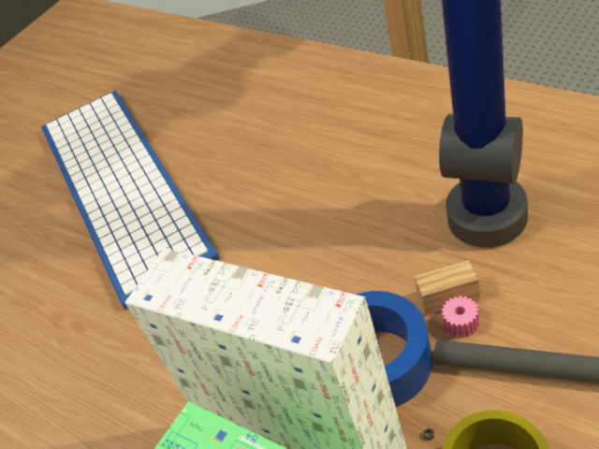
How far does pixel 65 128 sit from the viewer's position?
1220mm

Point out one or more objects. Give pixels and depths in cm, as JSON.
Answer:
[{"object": "block", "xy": [446, 286], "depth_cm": 82.8}, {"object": "keyboard", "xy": [123, 192], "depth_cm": 108.9}]

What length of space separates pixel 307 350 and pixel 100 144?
0.732m

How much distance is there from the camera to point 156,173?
1095mm

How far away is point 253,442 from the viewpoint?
0.554 m

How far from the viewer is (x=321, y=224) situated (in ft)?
3.224

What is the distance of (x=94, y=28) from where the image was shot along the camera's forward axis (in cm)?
144.6

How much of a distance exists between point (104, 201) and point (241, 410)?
1.650 ft

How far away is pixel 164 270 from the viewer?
619 millimetres

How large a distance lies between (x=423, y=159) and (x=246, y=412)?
0.474 metres

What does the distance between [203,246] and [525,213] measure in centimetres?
38.4

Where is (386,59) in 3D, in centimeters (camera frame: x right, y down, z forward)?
(12.9, -24.6, 118.2)

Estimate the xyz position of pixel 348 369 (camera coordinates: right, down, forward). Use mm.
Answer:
(34, 102, 556)

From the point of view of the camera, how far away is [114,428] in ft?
2.780

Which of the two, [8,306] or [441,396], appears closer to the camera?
[441,396]

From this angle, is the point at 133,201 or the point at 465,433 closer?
the point at 465,433

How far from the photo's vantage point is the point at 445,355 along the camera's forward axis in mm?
791

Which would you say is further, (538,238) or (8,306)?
(8,306)
